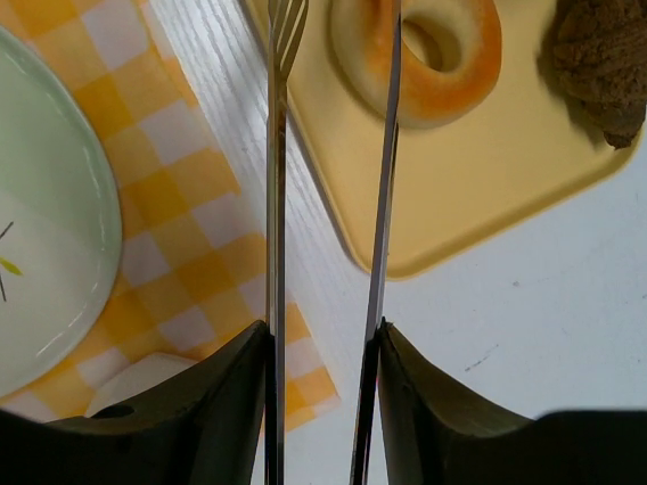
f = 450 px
Moving straight along its axis, the tool tip reaches the level of the yellow tray at (480, 183) after 15 centimetres.
Along the gripper's pointing direction, the bread at (433, 51) lies ahead of the fingertips by 16 centimetres.
Measured left/right from the fingertips, the yellow tray at (480, 183) sits 10 centimetres right.
To center on the bread at (433, 51), the arm must translate right.
